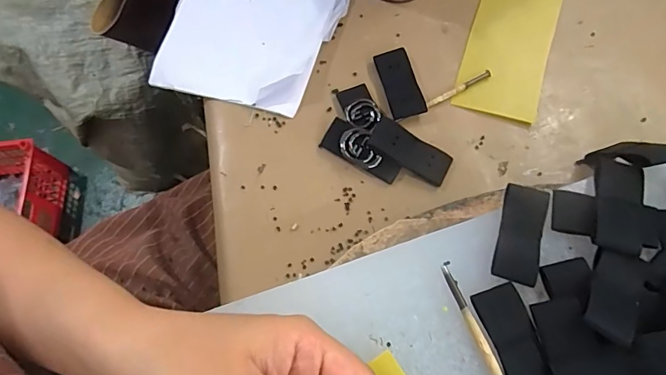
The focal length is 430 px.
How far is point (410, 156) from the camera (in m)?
0.309
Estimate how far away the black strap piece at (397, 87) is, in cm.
34.0
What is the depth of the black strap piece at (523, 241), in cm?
26.0
